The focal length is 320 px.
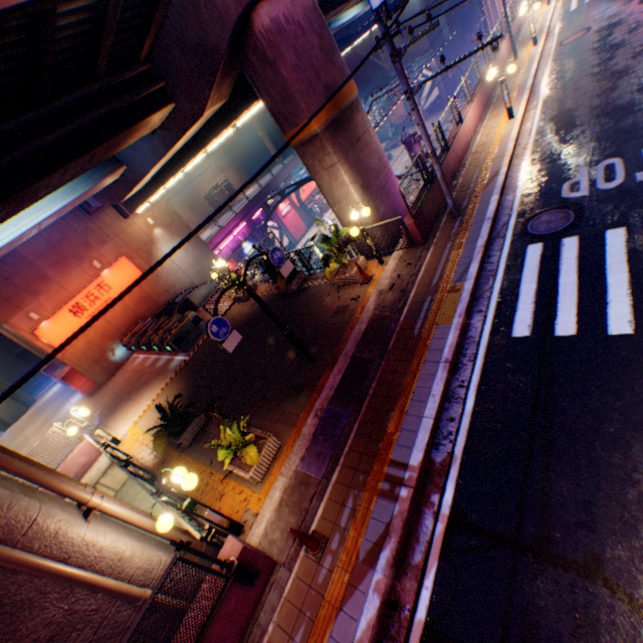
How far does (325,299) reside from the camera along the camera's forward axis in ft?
38.9

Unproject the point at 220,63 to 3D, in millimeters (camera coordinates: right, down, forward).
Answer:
(-2856, -7289, 9094)

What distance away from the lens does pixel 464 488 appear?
541cm

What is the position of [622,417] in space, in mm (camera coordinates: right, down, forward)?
(4585, 1462, 4898)

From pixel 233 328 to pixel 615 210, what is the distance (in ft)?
44.4

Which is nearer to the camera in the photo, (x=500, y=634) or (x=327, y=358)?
(x=500, y=634)

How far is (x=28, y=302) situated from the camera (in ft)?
58.0

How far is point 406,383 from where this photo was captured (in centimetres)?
735

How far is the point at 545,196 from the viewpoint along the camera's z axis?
31.4 feet

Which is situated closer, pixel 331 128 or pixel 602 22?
pixel 331 128

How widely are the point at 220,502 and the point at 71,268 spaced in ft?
60.6

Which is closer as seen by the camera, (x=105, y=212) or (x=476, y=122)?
(x=476, y=122)

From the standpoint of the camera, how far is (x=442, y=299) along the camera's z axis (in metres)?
8.60

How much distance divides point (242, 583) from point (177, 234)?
23.2 m

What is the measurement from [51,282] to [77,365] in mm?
4960

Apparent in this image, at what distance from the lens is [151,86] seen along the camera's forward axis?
32.7 feet

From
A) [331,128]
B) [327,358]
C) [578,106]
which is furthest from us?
[578,106]

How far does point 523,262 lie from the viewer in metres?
8.20

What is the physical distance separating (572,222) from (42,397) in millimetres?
37420

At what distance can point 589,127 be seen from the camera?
10805mm

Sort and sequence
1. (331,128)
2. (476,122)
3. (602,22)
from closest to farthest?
1. (331,128)
2. (476,122)
3. (602,22)

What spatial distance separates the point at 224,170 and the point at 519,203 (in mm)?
55550

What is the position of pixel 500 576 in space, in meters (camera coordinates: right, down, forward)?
(2.47, 3.51, 4.43)
